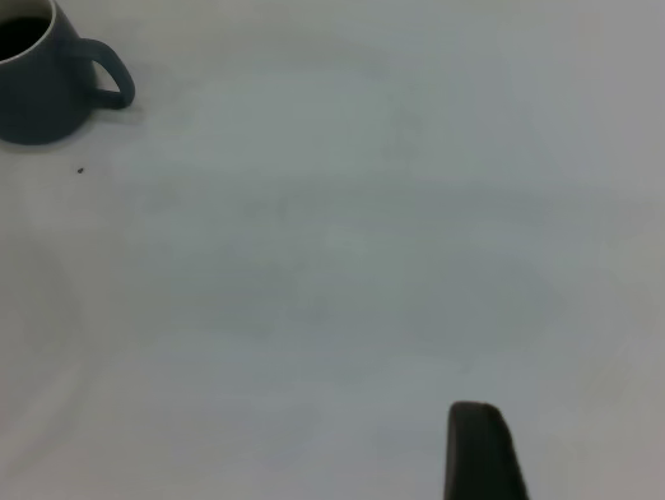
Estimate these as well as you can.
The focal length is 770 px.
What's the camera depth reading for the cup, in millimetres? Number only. 542
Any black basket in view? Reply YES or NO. NO
